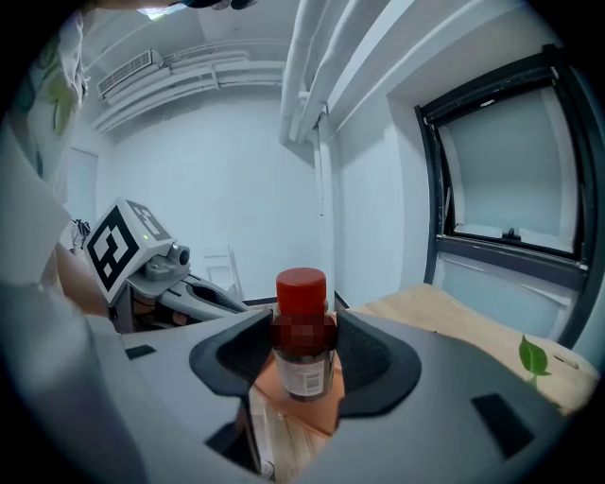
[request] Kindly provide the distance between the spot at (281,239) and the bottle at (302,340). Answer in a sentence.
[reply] The estimated distance from the bottle at (302,340) to the spot at (281,239) is 161.8 centimetres.
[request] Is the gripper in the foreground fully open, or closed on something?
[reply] Closed on something
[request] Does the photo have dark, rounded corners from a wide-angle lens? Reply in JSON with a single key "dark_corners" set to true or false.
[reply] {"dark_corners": true}
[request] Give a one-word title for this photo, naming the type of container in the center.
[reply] Bottle
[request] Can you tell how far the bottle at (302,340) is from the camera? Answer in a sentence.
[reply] The depth at the bottle at (302,340) is 7.7 centimetres.
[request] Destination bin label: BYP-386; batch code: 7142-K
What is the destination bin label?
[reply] BYP-386
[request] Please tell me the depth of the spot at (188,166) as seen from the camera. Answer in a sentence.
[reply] The range from the camera to the spot at (188,166) is 131.1 centimetres.
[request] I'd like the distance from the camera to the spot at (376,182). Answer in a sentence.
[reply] The camera is separated from the spot at (376,182) by 85.7 centimetres.
